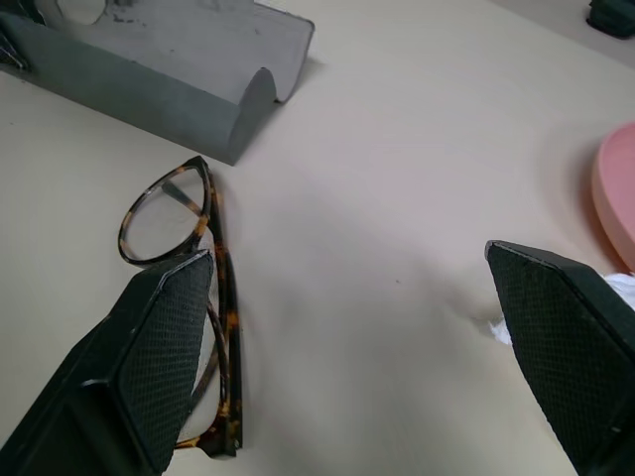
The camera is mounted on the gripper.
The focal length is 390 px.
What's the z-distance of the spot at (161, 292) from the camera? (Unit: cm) 7.1 centimeters
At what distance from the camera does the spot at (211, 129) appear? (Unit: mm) 200 millimeters
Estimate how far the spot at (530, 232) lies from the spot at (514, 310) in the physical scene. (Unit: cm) 15.1 centimeters
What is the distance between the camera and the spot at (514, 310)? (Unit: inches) 3.5 inches
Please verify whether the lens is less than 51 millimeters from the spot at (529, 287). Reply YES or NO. NO
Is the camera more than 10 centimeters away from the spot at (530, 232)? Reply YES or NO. YES
